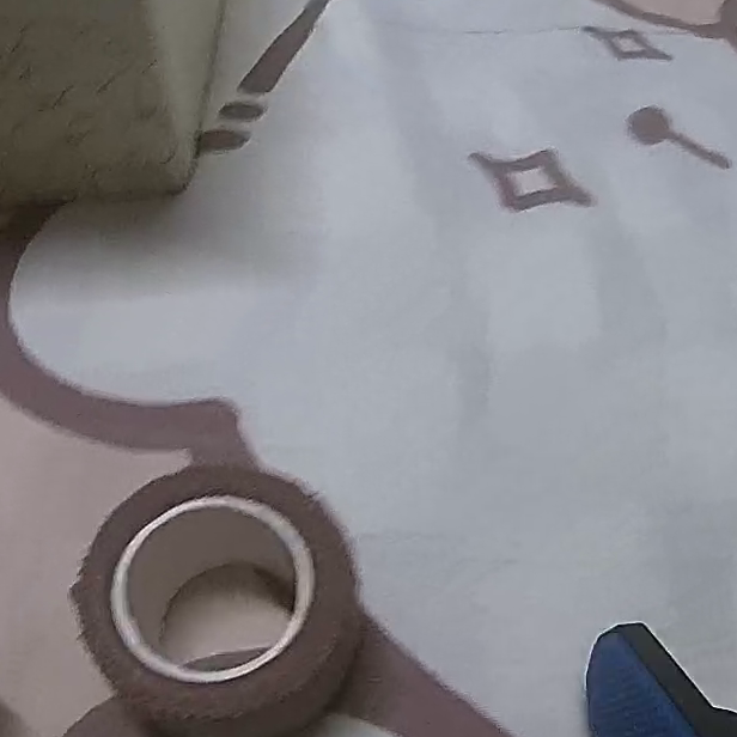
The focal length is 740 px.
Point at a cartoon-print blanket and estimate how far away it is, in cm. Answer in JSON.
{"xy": [595, 255], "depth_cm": 16.4}
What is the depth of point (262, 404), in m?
0.15
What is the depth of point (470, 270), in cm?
16.3
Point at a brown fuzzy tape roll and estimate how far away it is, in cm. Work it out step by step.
Location: (196, 521)
Endpoints: (84, 639), (354, 574)
Apparent span = sqrt((354 - 84)^2 + (639 - 574)^2) = 278 px
Physical span: about 4.1 cm
Distance from the camera = focal length * physical span / apparent span = 740 * 4.1 / 278 = 10.9 cm
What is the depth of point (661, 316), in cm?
15.3
